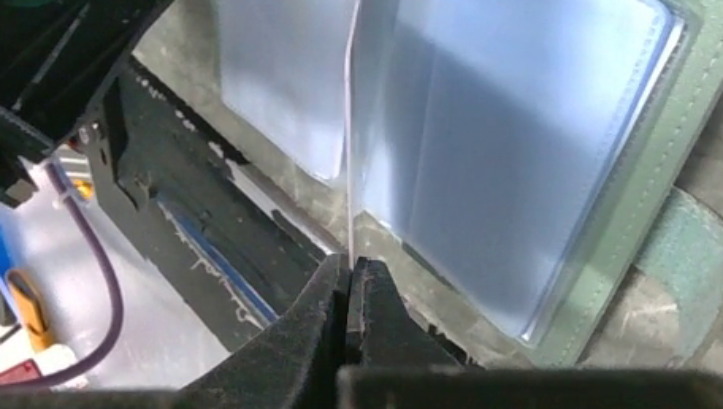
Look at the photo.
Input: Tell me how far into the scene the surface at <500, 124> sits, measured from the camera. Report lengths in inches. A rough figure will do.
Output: 6 in.
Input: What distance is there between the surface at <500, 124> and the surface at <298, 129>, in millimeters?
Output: 75 mm.
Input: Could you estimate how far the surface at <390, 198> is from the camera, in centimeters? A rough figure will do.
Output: 19 cm.
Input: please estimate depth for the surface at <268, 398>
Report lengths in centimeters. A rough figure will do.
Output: 8 cm.
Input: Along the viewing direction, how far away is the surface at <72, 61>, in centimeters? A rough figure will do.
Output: 23 cm.
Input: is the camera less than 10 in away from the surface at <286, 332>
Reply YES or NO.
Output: YES.
